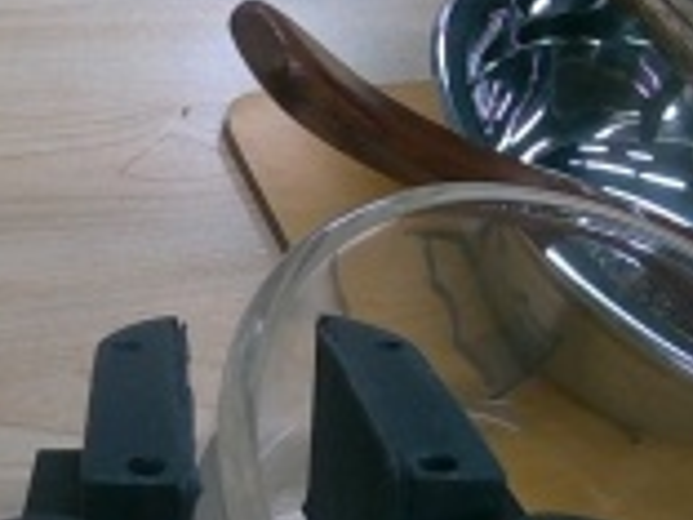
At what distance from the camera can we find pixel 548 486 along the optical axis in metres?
0.194

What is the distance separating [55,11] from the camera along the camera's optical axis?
24.3 cm

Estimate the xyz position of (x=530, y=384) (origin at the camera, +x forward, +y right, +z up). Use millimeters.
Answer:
(207, 36, -26)

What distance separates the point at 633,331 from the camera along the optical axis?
0.159 m

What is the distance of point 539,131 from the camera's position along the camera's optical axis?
0.750ft

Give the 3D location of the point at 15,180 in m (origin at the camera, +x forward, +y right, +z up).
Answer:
(0.201, -0.071, 0.018)

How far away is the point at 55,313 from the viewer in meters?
0.182

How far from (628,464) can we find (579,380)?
0.020m

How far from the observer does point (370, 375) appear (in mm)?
95

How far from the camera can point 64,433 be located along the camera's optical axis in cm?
16.6

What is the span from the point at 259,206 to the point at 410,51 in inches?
3.38

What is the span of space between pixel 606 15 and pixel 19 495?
16.4 centimetres

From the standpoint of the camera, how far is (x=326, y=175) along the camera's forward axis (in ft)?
0.764

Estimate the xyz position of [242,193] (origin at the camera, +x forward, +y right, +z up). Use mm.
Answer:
(223, -25, 15)

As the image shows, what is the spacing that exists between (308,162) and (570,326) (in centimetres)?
7.3

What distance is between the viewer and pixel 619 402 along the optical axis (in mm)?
205
